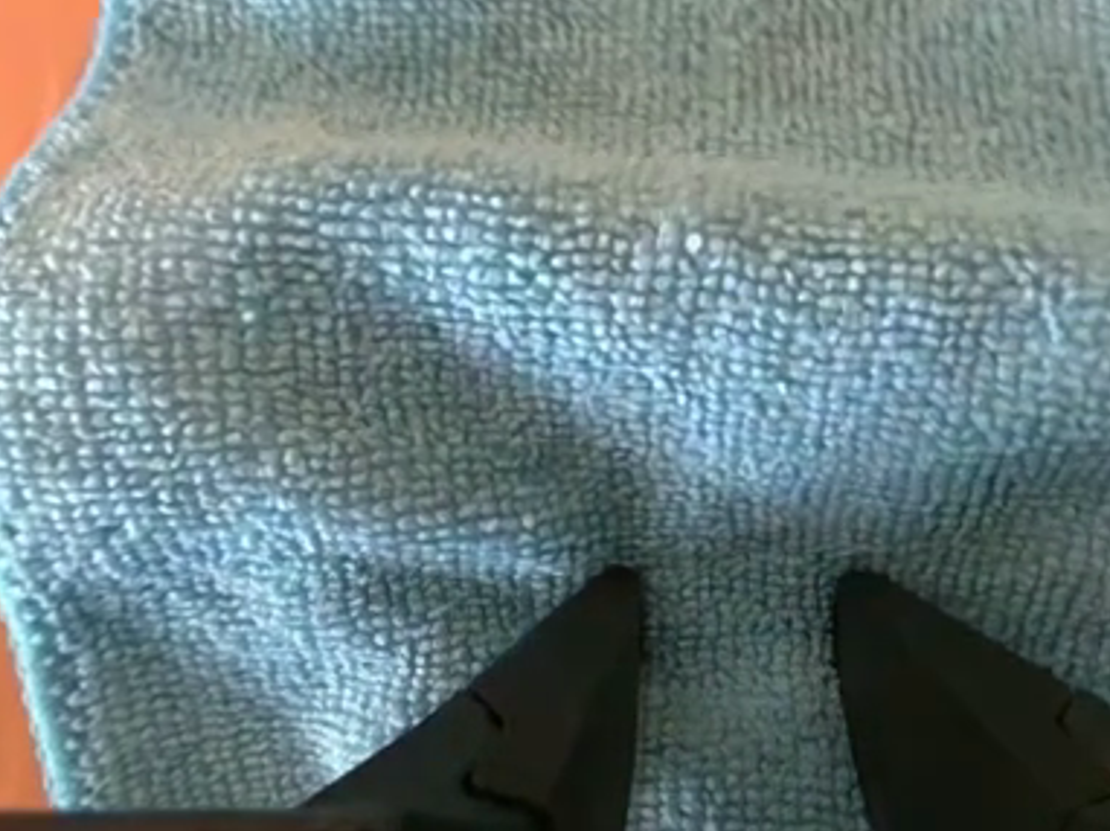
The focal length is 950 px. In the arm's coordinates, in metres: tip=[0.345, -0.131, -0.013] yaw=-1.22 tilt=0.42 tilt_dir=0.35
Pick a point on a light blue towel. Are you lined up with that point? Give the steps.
Light blue towel: at (727, 507)
Where the gripper would land: (750, 619)
Gap right in the image ≈ -0.004 m
Gap up in the image ≈ 0.013 m
Image right, in the arm's axes = (cos(yaw), sin(yaw)) = (cos(-1.22), sin(-1.22)) = (0.344, -0.939)
Image up, in the arm's axes = (-sin(yaw), cos(yaw)) = (0.939, 0.344)
Move = gap right * image right + gap up * image up = -0.004 * (0.344, -0.939) + 0.013 * (0.939, 0.344) = (0.011, 0.008) m
Goal = tip + move = (0.345, -0.131) + (0.011, 0.008) = (0.356, -0.123) m
Distance to move = sqrt(0.011^2 + 0.008^2) = 0.014 m
Lined up (within 0.02 m)? 0.014 < 0.02, so yes
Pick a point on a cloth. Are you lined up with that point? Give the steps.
Cloth: at (727, 591)
Where the gripper would land: (750, 619)
Gap right in the image ≈ -0.004 m
Gap up in the image ≈ 0.004 m
Image right, in the arm's axes = (cos(yaw), sin(yaw)) = (cos(-1.22), sin(-1.22)) = (0.344, -0.939)
Image up, in the arm's axes = (-sin(yaw), cos(yaw)) = (0.939, 0.344)
Move = gap right * image right + gap up * image up = -0.004 * (0.344, -0.939) + 0.004 * (0.939, 0.344) = (0.002, 0.005) m
Goal = tip + move = (0.345, -0.131) + (0.002, 0.005) = (0.347, -0.126) m
Distance to move = sqrt(0.002^2 + 0.005^2) = 0.005 m
Lined up (within 0.02 m)? 0.005 < 0.02, so yes
